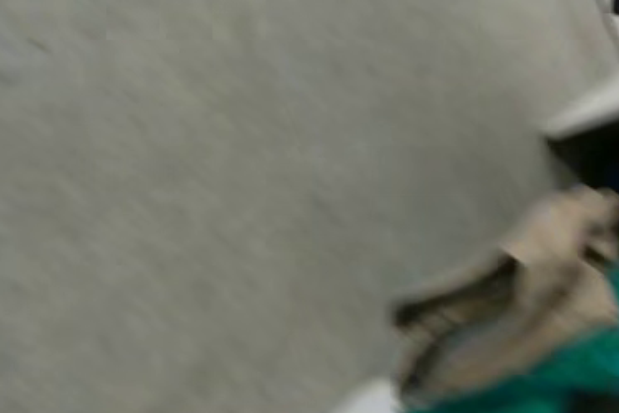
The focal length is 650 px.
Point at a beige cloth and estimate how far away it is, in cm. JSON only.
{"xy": [477, 327], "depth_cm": 56.6}
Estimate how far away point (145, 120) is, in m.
0.820
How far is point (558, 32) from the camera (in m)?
2.139
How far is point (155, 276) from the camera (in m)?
0.762
